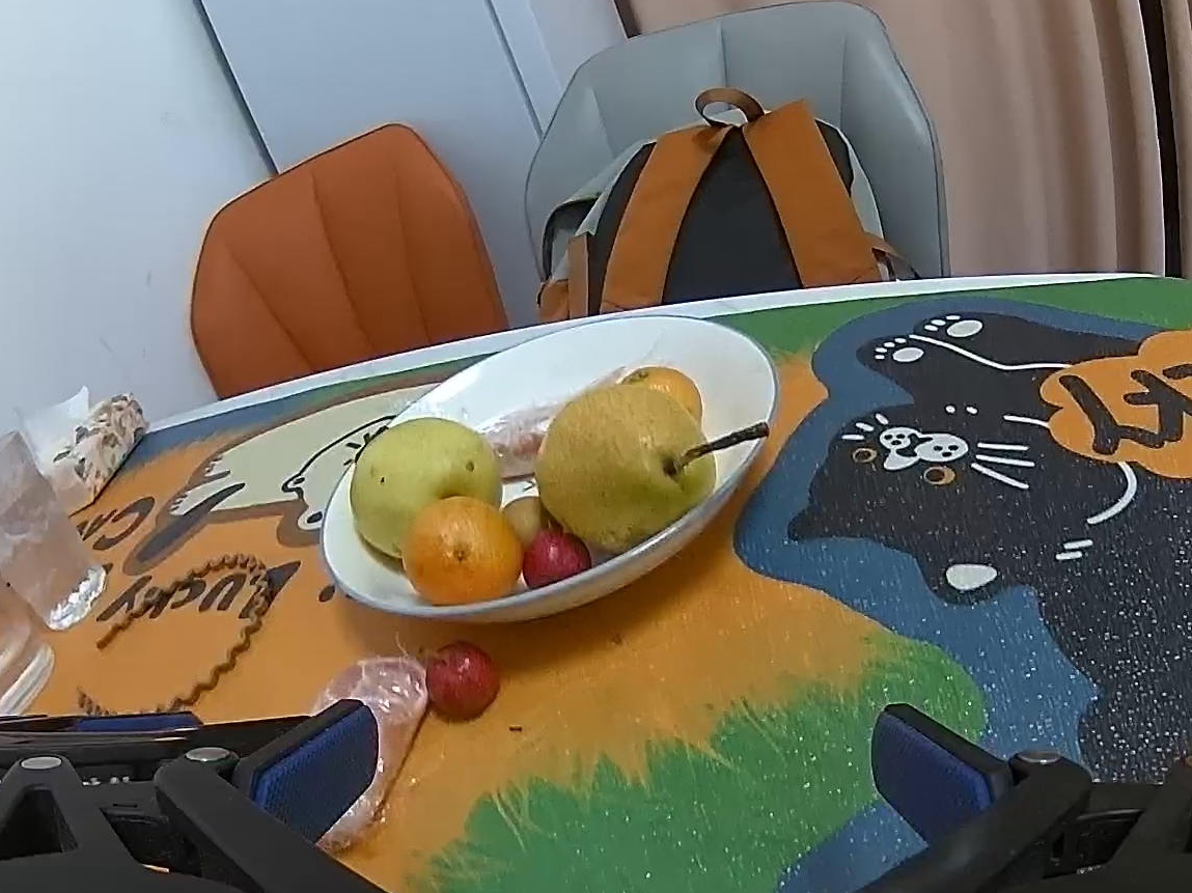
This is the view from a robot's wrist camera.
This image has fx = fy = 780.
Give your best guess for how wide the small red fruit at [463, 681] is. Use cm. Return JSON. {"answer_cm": 2.5}
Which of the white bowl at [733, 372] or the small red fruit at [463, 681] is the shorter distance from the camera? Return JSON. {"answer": "small red fruit"}
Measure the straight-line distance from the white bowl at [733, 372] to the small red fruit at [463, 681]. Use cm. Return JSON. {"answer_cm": 17.4}
